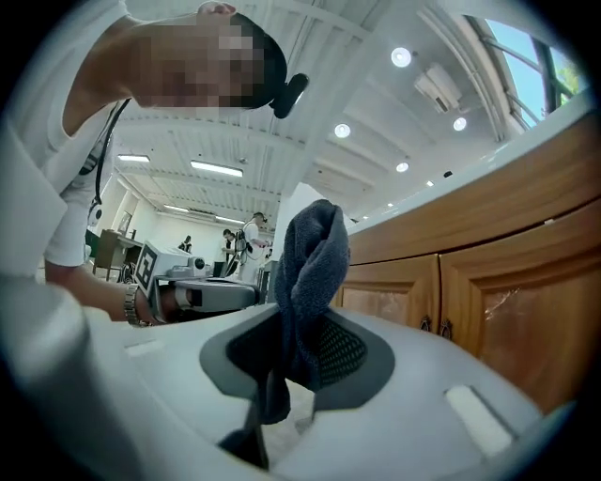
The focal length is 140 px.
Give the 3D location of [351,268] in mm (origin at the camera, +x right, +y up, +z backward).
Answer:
(122, -77, -329)

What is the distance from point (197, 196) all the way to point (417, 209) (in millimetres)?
5959

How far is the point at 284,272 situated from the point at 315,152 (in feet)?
8.594

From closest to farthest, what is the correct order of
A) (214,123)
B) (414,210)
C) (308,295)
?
(308,295), (414,210), (214,123)

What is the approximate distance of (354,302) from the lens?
299 mm

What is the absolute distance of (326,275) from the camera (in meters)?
0.094

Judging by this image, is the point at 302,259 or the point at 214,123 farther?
the point at 214,123

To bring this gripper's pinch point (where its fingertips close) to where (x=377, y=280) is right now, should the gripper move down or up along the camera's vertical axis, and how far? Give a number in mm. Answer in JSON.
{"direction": "down", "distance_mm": 32}

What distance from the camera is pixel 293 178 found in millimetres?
2985

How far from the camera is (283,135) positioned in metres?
2.187

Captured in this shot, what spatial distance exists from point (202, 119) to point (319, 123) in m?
2.045

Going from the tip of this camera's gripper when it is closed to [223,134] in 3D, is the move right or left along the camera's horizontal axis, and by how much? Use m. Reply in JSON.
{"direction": "left", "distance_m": 1.314}

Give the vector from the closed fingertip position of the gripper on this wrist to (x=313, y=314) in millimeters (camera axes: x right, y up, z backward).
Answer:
(15, -1, 16)

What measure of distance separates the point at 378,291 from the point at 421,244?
11.8 cm

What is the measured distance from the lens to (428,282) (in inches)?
6.09

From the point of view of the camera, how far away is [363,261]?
11.52 inches

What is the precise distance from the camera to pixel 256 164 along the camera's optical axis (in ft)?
9.699

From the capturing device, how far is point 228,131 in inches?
75.73

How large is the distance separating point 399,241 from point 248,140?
275.5cm

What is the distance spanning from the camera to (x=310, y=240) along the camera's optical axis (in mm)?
105

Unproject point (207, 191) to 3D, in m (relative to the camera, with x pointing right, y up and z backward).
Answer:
(-3.111, 1.496, -4.062)

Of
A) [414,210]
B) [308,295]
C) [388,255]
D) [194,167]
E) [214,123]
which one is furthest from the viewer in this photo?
[194,167]

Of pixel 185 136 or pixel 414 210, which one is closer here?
pixel 414 210

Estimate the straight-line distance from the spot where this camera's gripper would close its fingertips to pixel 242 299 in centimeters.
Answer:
7.4

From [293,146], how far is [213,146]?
170.8 centimetres

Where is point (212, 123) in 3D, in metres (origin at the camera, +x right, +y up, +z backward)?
(-1.534, 1.955, -1.824)

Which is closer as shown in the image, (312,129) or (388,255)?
(388,255)
